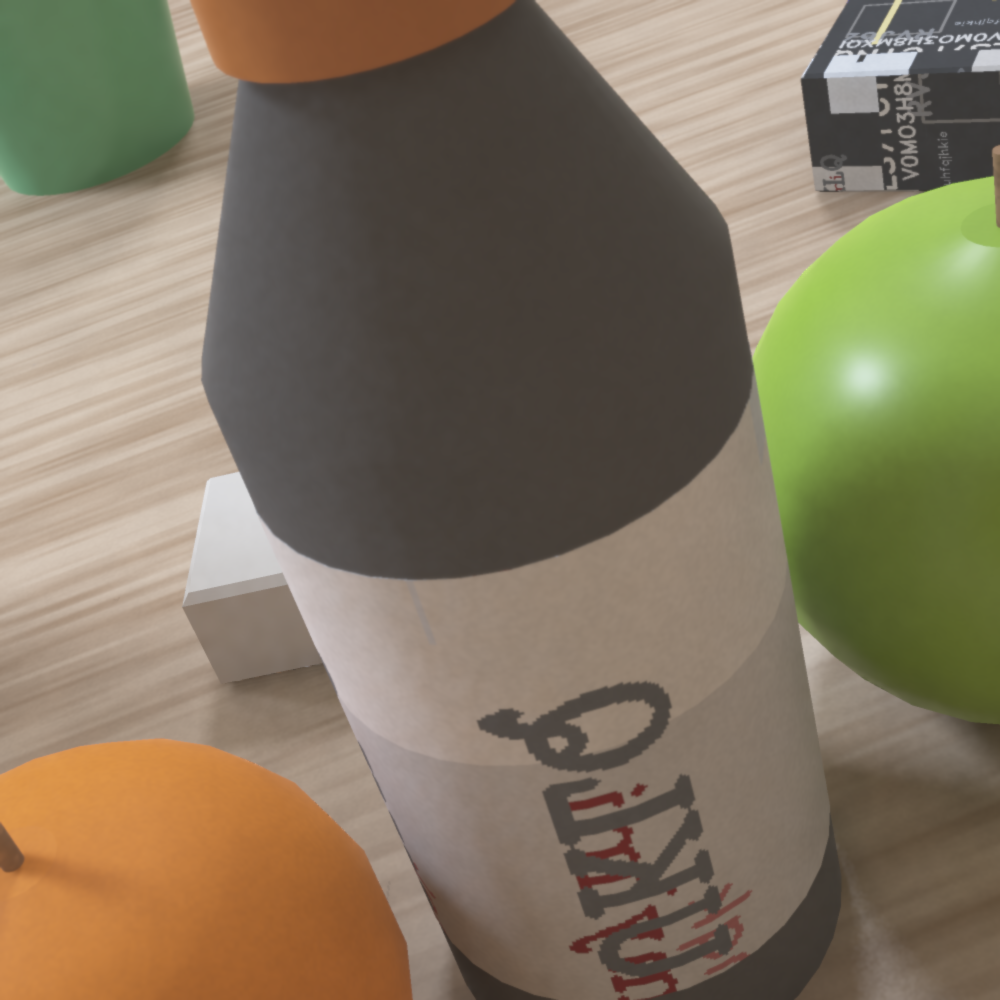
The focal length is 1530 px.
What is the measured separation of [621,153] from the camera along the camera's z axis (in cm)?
13.6

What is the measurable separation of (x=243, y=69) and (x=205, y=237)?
29.1cm

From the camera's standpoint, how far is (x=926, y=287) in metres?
0.19

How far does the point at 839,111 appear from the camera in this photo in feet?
1.09

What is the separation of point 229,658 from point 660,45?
25.1 cm

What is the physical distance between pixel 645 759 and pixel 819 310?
6.9 centimetres

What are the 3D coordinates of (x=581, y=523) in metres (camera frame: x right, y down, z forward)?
(0.007, 0.002, 0.138)

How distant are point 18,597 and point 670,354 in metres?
0.20

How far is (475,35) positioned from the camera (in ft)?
0.42

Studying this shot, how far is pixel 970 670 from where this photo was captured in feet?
0.62

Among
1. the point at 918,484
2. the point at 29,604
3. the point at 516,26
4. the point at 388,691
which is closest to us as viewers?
the point at 516,26

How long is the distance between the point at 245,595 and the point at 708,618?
0.388 ft

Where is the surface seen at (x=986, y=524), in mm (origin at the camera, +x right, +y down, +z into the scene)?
(56, 3, 177)

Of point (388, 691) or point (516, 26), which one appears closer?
point (516, 26)

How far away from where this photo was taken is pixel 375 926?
0.558 feet

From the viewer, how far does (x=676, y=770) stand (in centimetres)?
16.0

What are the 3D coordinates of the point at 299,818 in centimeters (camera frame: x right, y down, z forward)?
(-2.3, 3.6, 17.2)

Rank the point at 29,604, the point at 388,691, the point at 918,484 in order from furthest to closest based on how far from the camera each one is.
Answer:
the point at 29,604 → the point at 918,484 → the point at 388,691

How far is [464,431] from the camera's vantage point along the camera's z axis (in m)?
0.13

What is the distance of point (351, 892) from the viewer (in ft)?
0.55

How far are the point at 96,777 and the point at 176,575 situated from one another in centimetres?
12.9

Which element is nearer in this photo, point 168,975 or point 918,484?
point 168,975
